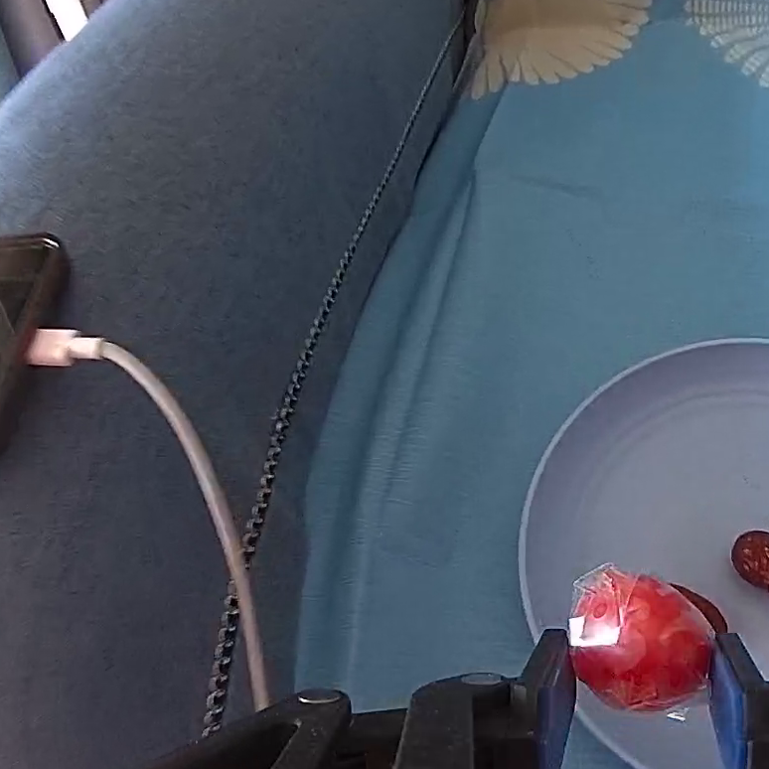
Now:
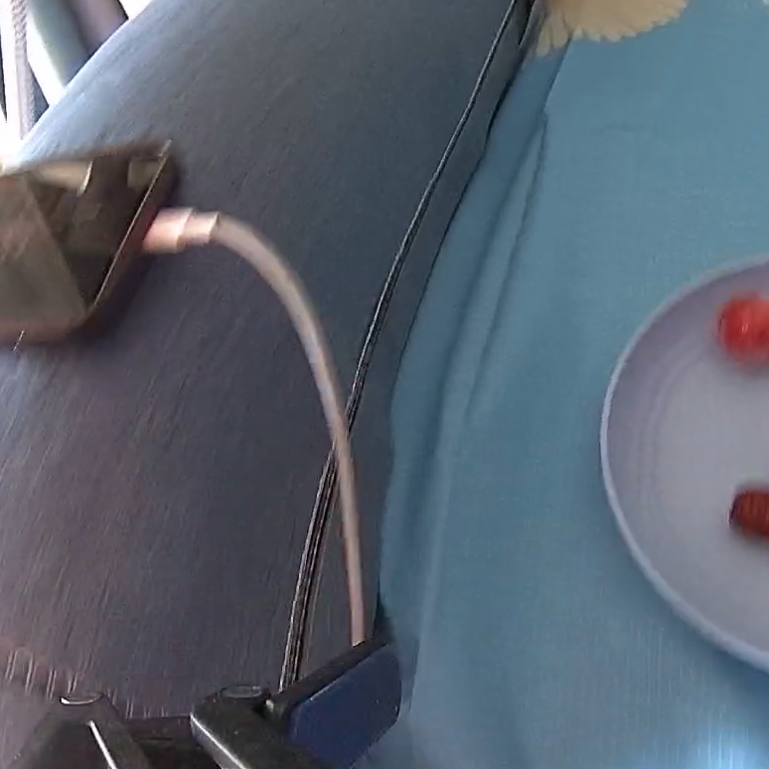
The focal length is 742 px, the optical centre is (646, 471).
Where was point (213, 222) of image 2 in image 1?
[95, 341]
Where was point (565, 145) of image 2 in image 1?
[494, 204]
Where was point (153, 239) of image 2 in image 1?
[37, 354]
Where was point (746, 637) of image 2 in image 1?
[672, 758]
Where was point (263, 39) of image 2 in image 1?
[171, 96]
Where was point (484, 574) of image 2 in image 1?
[401, 688]
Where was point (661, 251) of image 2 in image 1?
[590, 328]
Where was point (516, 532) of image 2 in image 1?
[433, 642]
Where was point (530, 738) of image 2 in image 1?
out of view
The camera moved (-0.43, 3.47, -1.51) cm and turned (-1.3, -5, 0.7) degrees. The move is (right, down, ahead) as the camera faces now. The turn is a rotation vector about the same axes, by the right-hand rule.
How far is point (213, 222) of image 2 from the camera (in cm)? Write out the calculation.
In image 1: (95, 341)
Lens distortion: too large to triangulate
Estimated depth: about 17.8 cm
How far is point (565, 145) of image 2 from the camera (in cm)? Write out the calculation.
In image 1: (494, 204)
Lens distortion: too large to triangulate
Estimated depth: about 39.4 cm
